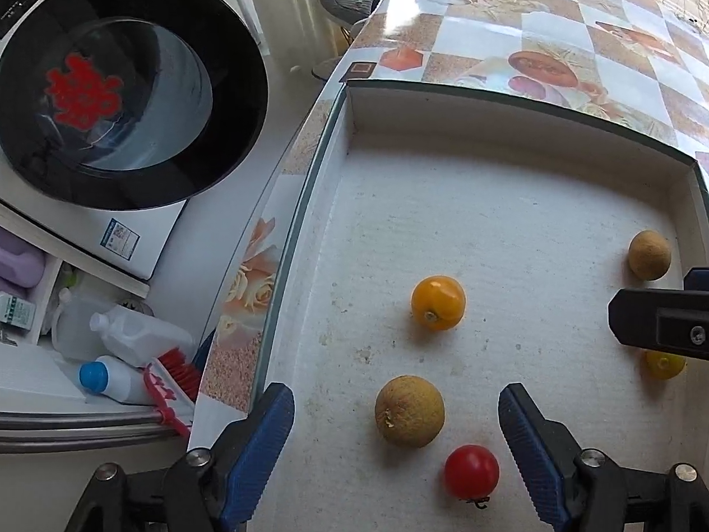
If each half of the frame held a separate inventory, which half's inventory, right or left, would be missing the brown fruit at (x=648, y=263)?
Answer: Left.
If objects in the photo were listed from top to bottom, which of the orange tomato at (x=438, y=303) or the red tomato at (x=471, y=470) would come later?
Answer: The red tomato.
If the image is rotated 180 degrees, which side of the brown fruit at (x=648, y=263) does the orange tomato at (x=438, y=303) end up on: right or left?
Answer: Right.
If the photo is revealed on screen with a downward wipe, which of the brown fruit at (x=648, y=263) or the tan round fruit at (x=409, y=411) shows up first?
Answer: The brown fruit.
